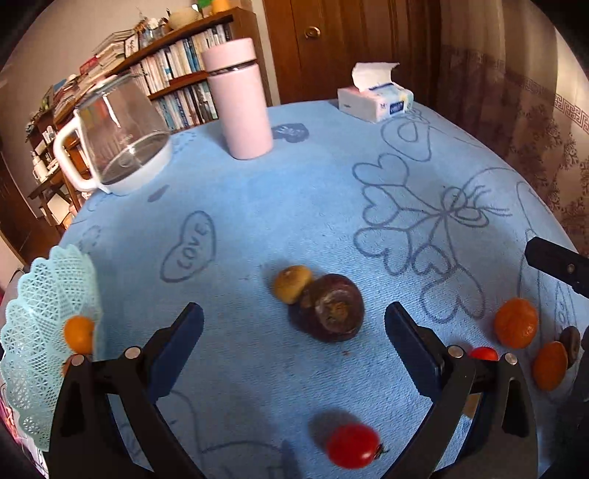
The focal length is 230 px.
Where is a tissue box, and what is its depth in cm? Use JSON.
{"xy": [379, 104], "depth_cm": 29.7}
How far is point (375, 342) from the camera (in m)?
0.13
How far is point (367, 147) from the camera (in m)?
0.27
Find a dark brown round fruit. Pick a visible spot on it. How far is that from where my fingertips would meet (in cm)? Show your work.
Where the fingertips would meet: at (292, 300), depth ≈ 13.1 cm
Dark brown round fruit: at (330, 311), depth ≈ 12.4 cm
Forward = object depth - fingertip depth = 12.4 - 13.1 = -0.7 cm
Right of the fingertips ≈ 2.2 cm
Down from the fingertips ≈ 0.6 cm
Distance = √(forward² + right² + down²) = √((-0.7)² + 2.2² + 0.6²) = 2.4 cm
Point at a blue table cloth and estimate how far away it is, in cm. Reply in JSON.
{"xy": [405, 206], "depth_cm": 19.7}
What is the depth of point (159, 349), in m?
0.07
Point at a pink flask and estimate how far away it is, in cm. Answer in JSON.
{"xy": [232, 67], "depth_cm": 19.0}
